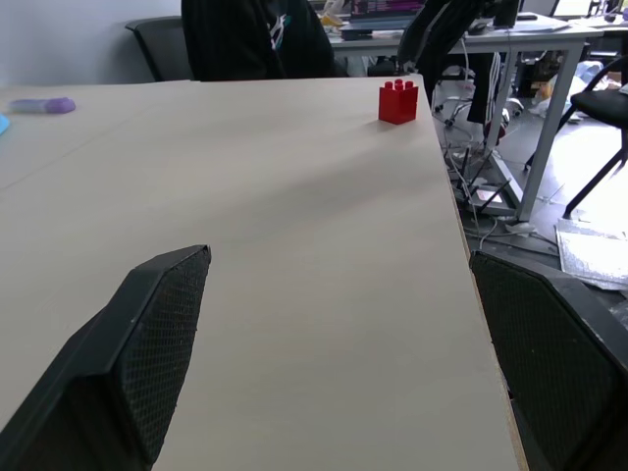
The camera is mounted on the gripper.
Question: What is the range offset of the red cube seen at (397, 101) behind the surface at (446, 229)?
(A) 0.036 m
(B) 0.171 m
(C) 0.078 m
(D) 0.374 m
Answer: B

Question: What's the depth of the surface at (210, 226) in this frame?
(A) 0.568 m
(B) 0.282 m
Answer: B

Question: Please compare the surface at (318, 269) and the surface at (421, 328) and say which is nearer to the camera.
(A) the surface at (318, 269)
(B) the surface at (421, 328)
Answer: B

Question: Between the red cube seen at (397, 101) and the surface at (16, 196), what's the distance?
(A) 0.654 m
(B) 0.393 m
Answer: B

